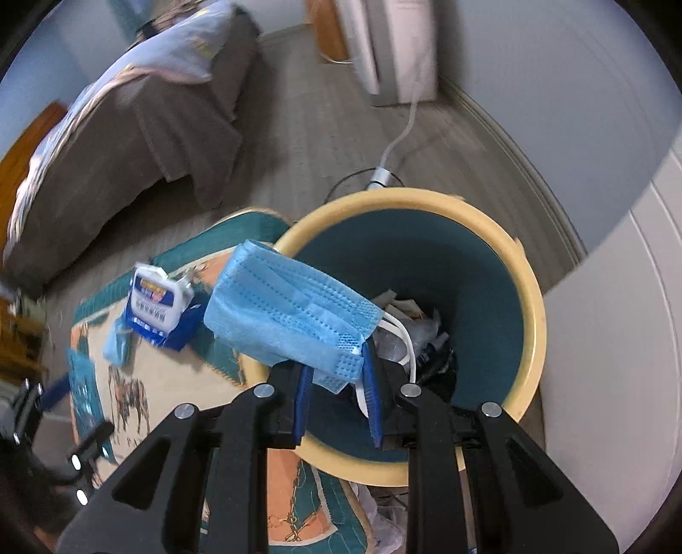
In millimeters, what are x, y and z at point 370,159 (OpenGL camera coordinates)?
(86, 316, -636)

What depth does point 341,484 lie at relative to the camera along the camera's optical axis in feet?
0.694

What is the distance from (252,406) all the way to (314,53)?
6.018ft

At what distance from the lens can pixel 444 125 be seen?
646 mm

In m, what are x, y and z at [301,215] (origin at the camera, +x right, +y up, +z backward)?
(-0.086, 0.149, -0.602)

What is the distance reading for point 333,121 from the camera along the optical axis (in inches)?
29.63

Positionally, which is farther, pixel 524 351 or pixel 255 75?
pixel 255 75

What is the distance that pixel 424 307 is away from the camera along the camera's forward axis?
406 mm

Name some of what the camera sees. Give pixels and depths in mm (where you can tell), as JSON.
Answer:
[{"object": "folded blue face mask", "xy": [290, 319], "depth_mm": 103}, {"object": "open bin", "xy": [528, 306], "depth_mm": 172}, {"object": "white wall panel", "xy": [618, 340]}]

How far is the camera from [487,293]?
9.47 inches

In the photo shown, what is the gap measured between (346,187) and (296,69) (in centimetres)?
108.0

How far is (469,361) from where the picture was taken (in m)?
0.281

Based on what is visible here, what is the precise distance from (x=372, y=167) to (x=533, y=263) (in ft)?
1.462

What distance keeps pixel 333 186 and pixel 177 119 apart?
1.485 feet

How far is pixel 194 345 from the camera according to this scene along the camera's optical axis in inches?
9.88

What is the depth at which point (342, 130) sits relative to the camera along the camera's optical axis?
71.9 centimetres

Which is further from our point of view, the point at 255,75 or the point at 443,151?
the point at 255,75

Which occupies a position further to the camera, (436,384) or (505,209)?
(505,209)
